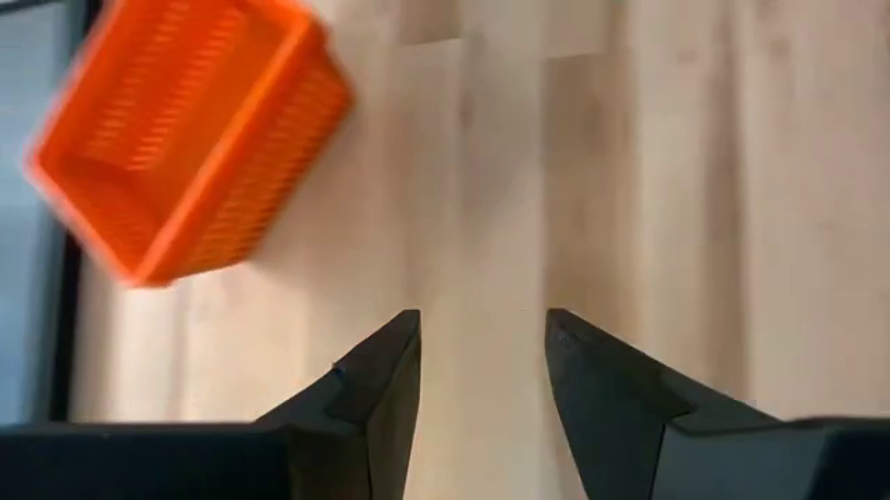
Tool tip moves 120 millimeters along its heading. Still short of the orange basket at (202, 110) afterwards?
Yes.
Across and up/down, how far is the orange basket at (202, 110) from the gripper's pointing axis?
The gripper should go 172 millimeters left and 44 millimeters up.
